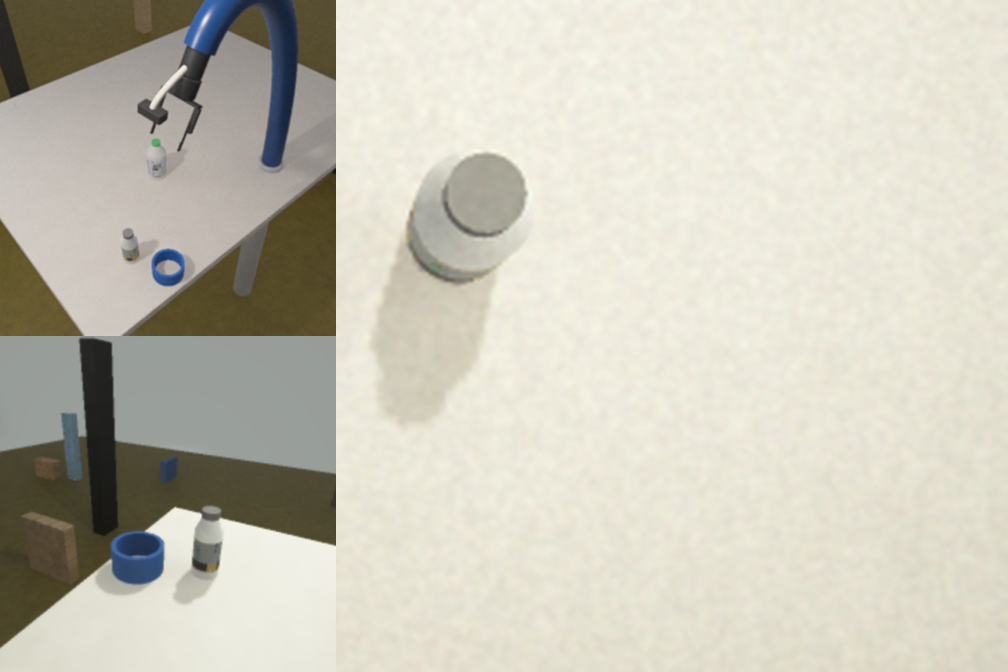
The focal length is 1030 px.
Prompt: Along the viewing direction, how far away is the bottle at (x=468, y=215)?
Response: Roughly 36.5 centimetres.

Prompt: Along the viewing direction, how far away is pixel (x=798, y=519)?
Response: Roughly 53.0 centimetres.

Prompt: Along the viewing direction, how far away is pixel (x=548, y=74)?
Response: Roughly 49.9 centimetres.

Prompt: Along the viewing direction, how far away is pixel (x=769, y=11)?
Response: Roughly 53.7 centimetres.

